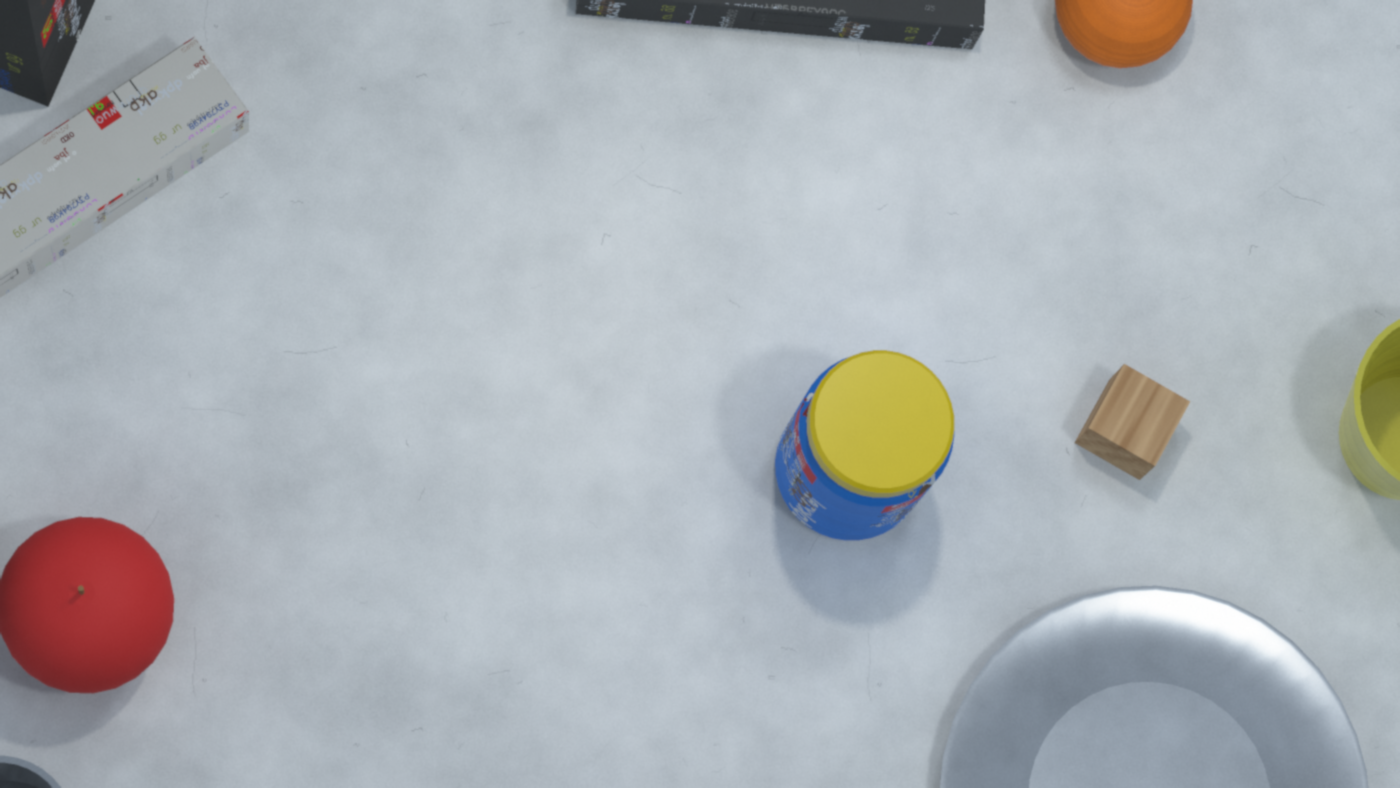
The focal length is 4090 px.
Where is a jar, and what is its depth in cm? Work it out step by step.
Position in the image: (865, 445)
Opposite edges: (805, 395), (924, 493)
Apparent size = sqrt((924 - 805)^2 + (493 - 395)^2) = 154 px
Actual size: about 6.9 cm
Depth = focal length * actual size / apparent size = 4090 * 6.9 / 154 = 183.3 cm
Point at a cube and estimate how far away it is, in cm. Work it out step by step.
Position in the image: (1132, 422)
Opposite edges: (1109, 462), (1155, 381)
Apparent size = sqrt((1155 - 1109)^2 + (462 - 381)^2) = 93 px
Actual size: about 4.4 cm
Depth = focal length * actual size / apparent size = 4090 * 4.4 / 93 = 193.5 cm
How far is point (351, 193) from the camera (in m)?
1.929
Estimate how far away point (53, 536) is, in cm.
181.9
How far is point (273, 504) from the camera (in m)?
1.895
